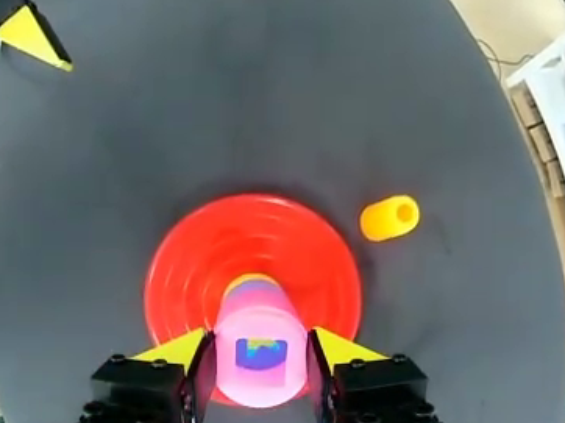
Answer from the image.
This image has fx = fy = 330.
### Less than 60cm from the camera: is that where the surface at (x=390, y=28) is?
Yes.

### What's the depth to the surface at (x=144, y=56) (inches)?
11.0in.

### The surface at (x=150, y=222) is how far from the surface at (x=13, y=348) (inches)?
7.9in.

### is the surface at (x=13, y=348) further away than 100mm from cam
Yes.

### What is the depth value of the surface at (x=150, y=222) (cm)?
25.9cm.

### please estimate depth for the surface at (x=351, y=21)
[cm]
31.5cm.

